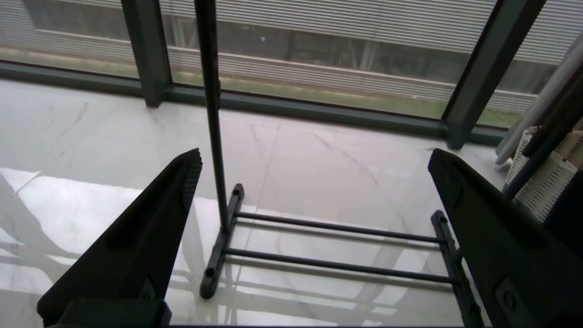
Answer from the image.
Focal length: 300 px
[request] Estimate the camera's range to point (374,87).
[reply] 55.8 in
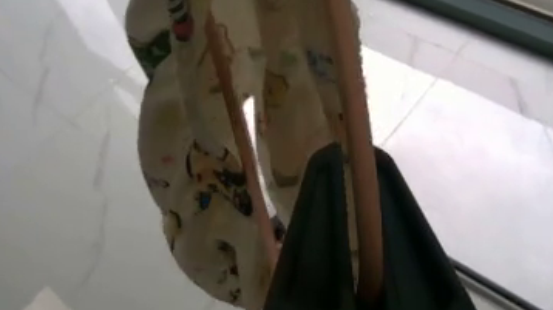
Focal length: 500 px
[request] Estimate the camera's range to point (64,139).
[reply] 55.0 in
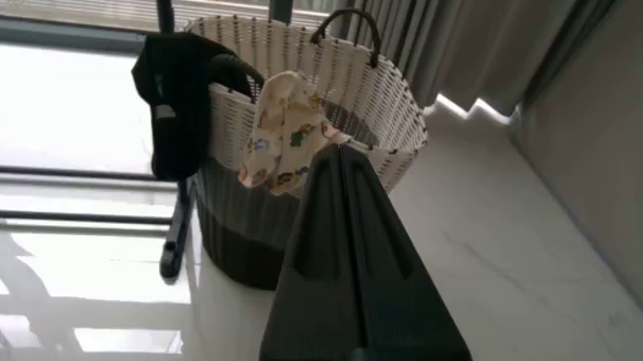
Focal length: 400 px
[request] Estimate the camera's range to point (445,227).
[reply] 42.8 in
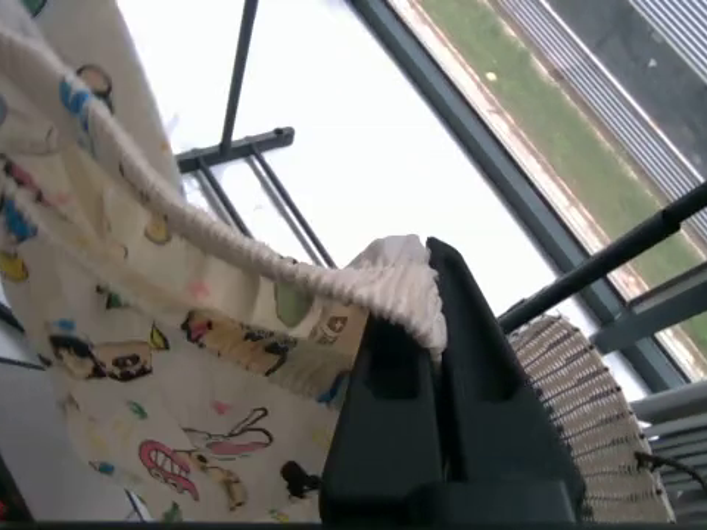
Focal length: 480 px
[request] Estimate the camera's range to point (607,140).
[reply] 48.4 in
